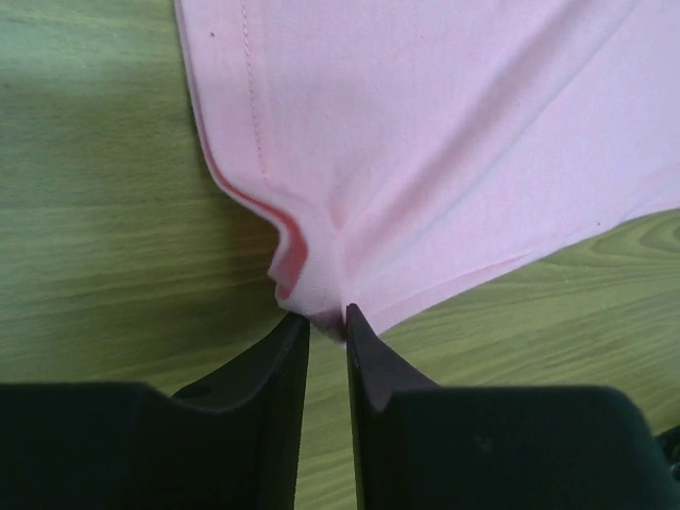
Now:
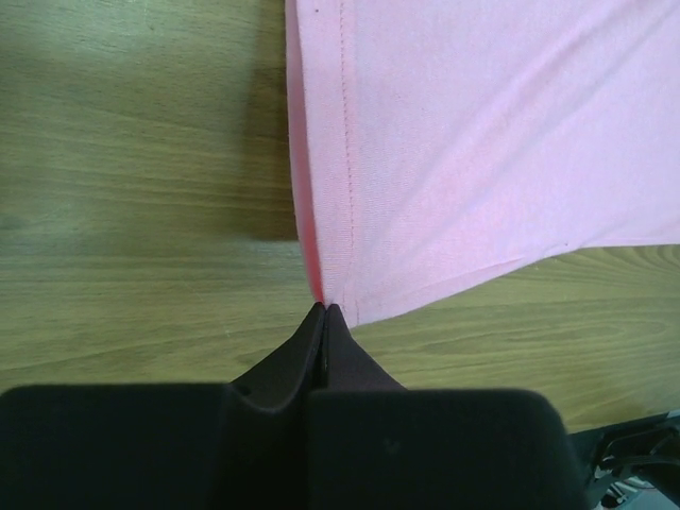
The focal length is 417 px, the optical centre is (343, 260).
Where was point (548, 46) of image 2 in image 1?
[545, 18]
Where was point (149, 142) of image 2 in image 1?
[44, 236]
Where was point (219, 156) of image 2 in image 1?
[146, 234]
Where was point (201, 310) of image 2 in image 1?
hidden
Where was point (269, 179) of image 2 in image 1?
[219, 248]
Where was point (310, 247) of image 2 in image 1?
moved
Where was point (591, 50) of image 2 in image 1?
[597, 14]
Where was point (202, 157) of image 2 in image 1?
[123, 240]
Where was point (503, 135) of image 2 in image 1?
[506, 137]
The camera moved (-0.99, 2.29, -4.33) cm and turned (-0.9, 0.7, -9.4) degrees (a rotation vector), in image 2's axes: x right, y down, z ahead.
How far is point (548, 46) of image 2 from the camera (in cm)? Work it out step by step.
In image 1: (545, 18)
Lens distortion: small
Corrected for the turn = (545, 18) rotated by (0.9, -0.7, 9.4) degrees = (578, 47)
Parallax in x = 578 - 548 = 30 px
Pixels from centre = 578 - 343 = 235 px
Depth = (focal length · move right - pixels from centre · move ahead) / parallax = (417 · (-0.99) - 235 · (-4.33)) / 30 = (-412.83 - (-1017.55)) / 30 = 604.72 / 30 = 20.2 cm
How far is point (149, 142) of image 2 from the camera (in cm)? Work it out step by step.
In image 1: (44, 236)
Lens distortion: small
Corrected for the turn = (44, 236) rotated by (0.9, -0.7, 9.4) degrees = (44, 180)
Parallax in x = 44 - 149 = -105 px
Pixels from centre = 44 - 343 = -299 px
Depth = (focal length · move right - pixels from centre · move ahead) / parallax = (417 · (-0.99) - (-299) · (-4.33)) / (-105) = (-412.83 - 1294.67) / (-105) = -1707.5 / (-105) = 16.3 cm
